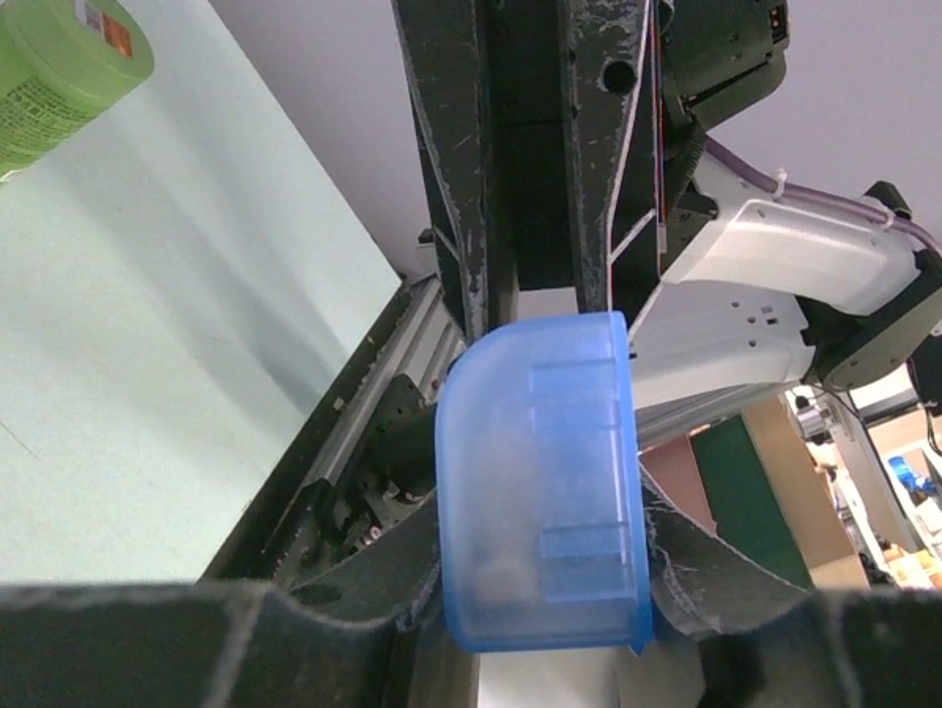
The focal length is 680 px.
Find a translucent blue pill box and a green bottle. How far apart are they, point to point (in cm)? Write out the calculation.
Translucent blue pill box: at (545, 571), depth ≈ 7.7 cm
Green bottle: at (54, 55), depth ≈ 27.8 cm
Difference across the image ≈ 26.0 cm
Depth difference = 27.8 - 7.7 = 20.1 cm
Distance = sqrt(difference across the image^2 + depth difference^2) = sqrt(26.0^2 + 20.1^2) = 32.9 cm
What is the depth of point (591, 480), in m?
0.077
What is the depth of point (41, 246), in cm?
34.3
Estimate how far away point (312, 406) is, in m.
0.493
